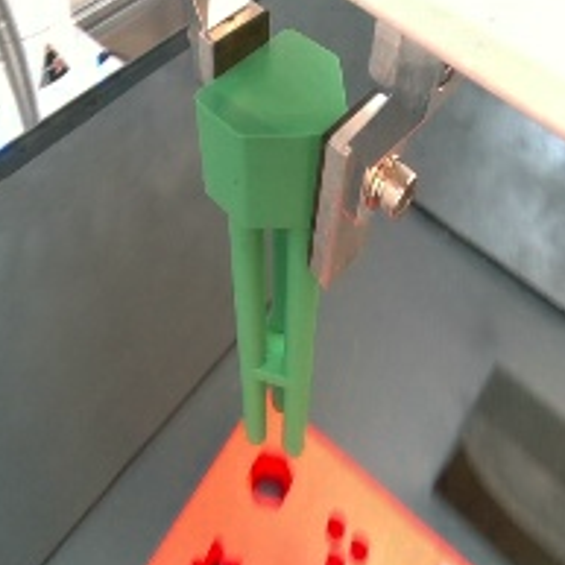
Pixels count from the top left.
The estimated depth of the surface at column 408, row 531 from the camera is 348 millimeters.
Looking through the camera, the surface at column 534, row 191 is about 524 millimeters away.
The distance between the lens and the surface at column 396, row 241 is 557 millimeters.
